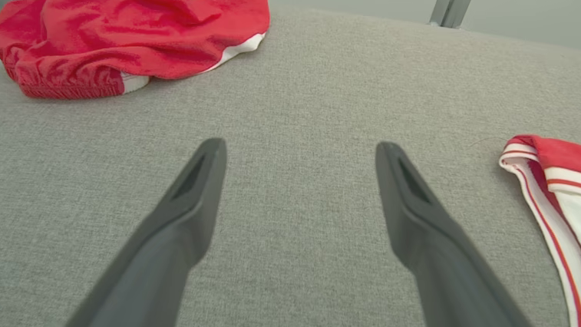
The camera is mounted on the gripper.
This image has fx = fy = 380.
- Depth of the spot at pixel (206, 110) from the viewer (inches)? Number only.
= 11.7
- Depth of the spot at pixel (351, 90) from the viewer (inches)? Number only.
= 13.2
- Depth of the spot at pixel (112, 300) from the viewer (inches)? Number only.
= 2.5
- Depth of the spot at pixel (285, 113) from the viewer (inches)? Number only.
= 12.0
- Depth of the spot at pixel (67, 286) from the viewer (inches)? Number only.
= 7.9
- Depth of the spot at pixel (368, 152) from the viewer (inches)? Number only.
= 11.2
